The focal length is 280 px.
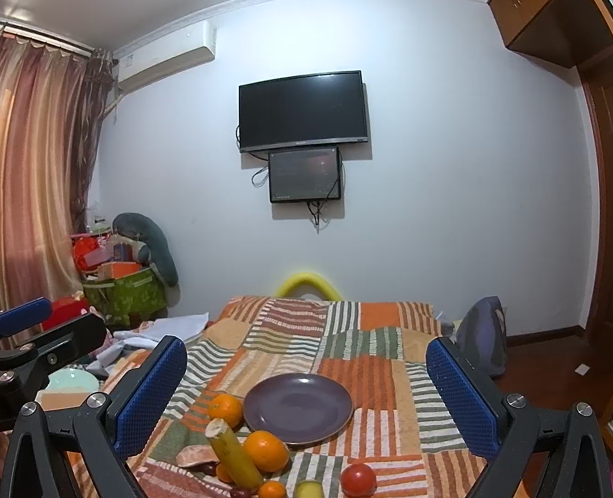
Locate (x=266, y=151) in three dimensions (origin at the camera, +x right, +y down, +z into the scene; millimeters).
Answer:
(-233, -573, 1587)

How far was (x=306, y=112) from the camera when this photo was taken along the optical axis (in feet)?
4.787

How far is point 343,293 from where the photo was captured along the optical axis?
5.398ft

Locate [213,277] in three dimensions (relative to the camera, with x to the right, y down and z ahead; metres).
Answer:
(-0.601, 0.184, 1.771)

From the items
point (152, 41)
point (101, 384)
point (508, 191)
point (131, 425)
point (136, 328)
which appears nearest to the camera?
point (131, 425)

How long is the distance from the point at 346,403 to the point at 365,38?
1.870 metres

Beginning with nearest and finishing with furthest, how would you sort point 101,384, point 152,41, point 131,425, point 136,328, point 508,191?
point 131,425 < point 101,384 < point 136,328 < point 508,191 < point 152,41

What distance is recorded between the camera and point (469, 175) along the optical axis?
140.9 centimetres

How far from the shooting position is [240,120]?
1.525 metres

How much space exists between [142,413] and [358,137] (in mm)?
1551

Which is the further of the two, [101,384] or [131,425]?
[101,384]

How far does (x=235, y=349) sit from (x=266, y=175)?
1170 millimetres

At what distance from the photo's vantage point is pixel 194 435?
1.231ft

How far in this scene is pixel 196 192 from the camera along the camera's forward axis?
1.711m

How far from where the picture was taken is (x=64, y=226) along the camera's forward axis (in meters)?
1.438

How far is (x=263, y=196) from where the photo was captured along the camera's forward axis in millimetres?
1644

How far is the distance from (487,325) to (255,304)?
123.9cm

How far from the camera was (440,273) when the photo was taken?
1523 millimetres

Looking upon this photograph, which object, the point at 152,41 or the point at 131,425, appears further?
the point at 152,41

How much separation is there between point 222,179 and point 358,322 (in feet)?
4.214

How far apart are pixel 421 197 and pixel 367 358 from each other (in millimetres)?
1142

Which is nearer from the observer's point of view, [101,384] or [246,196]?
[101,384]

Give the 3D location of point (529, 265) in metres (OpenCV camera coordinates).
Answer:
(1.425, 0.088, 1.403)
